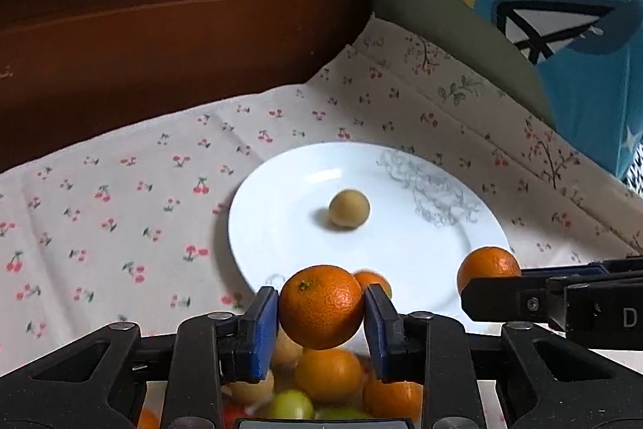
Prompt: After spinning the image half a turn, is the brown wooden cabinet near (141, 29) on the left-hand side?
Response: No.

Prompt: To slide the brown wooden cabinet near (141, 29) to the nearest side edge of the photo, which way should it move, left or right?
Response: Left.

